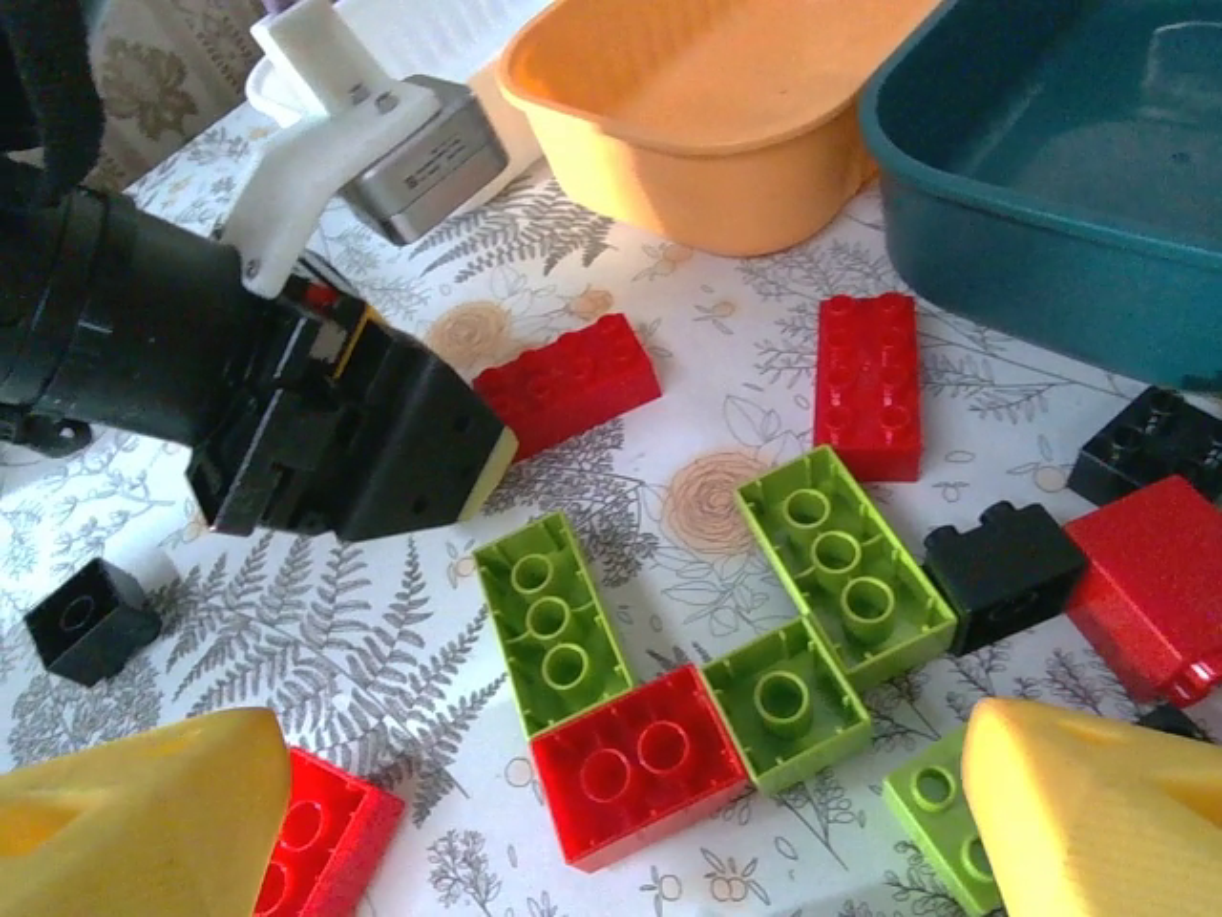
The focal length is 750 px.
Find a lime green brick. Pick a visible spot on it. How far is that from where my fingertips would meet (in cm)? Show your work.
Where the fingertips would meet: at (626, 742), depth: about 9.3 cm
Lime green brick: at (854, 581), depth: about 19.6 cm
Forward = object depth - fingertip depth = 19.6 - 9.3 = 10.3 cm
Right of the fingertips: about 6.2 cm
Down from the fingertips: about -0.3 cm
Total distance = sqrt(forward^2 + right^2 + down^2) = sqrt(10.3^2 + 6.2^2 + (-0.3)^2) = 12.0 cm
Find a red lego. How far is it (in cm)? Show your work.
Pixel: (638, 768)
Edges: (550, 810), (724, 727)
Apparent size = sqrt((724 - 550)^2 + (810 - 727)^2) = 193 px
True size: about 4.7 cm
Distance from the camera = focal length * true size / apparent size = 750 * 4.7 / 193 = 18.3 cm
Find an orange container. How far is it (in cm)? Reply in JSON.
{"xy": [694, 119], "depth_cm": 36.8}
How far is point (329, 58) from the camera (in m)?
0.20
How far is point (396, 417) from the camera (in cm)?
20.8
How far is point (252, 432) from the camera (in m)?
0.18
